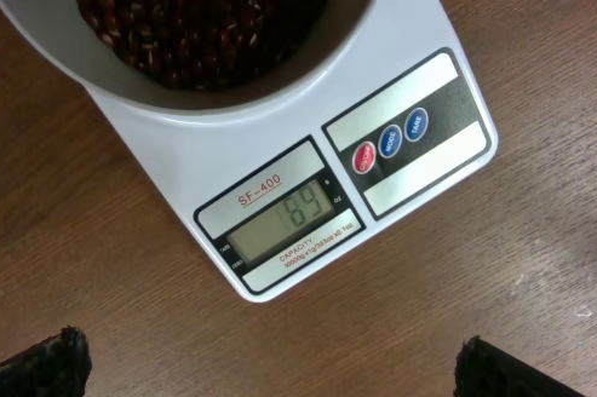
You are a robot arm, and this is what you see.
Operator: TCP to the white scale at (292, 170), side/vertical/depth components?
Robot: right: 6 mm, up: 10 mm, forward: 108 mm
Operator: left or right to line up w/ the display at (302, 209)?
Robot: right
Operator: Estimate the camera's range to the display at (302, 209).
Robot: 194 mm
